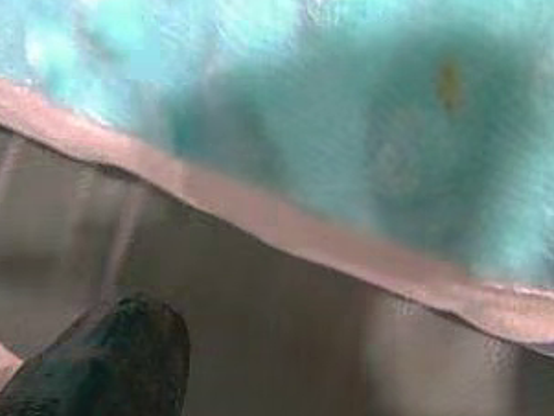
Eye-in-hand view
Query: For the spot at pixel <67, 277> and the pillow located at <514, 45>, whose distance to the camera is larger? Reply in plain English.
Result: My answer is the spot at pixel <67, 277>.
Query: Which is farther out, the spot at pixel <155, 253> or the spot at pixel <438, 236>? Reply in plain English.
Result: The spot at pixel <155, 253> is the more distant one.
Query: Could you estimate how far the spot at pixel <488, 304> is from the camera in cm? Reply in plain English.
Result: It's 8.8 cm away.
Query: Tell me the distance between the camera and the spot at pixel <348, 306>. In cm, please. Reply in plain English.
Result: Roughly 15.4 cm from the viewpoint.
